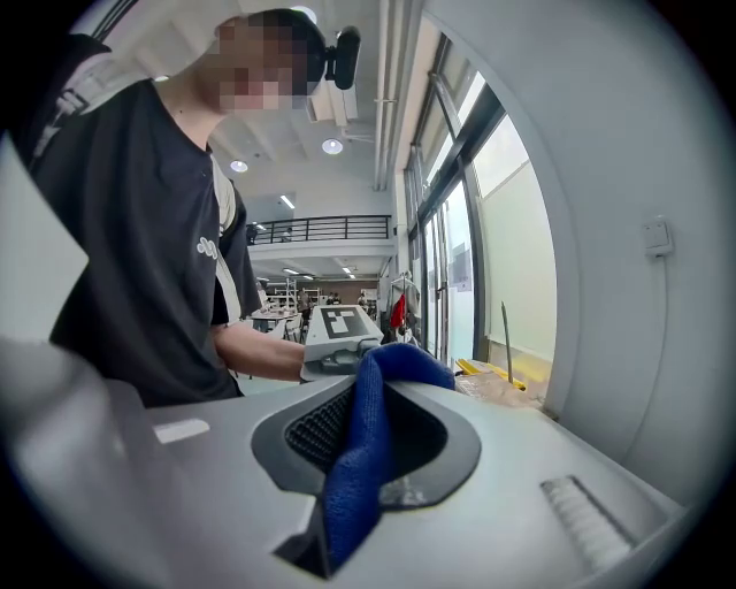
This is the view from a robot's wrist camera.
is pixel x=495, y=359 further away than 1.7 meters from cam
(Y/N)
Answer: N
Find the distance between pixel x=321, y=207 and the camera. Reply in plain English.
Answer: About 4.91 meters.
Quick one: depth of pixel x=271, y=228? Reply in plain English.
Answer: It's 5.02 meters away.
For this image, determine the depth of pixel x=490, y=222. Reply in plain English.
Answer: It's about 1.22 meters away.
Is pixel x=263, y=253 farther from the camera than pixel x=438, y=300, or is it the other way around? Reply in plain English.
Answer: Pixel x=263, y=253, it's more distant.
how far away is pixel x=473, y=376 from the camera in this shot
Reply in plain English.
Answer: 0.78 meters, roughly.
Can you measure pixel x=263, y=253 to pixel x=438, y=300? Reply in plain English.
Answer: I get 5.44 meters.
